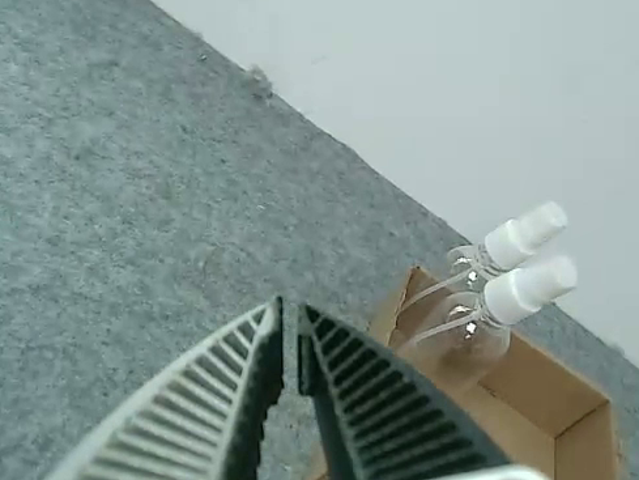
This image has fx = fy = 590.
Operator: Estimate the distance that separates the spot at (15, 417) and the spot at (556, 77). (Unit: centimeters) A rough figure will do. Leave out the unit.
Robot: 46
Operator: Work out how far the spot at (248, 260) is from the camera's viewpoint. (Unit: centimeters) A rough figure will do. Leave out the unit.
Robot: 41
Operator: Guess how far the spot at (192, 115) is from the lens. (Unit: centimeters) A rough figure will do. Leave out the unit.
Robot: 48
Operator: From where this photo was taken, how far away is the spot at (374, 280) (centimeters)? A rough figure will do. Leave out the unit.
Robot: 46
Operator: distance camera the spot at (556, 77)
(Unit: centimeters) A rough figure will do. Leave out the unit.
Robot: 50
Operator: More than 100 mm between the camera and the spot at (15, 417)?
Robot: Yes.
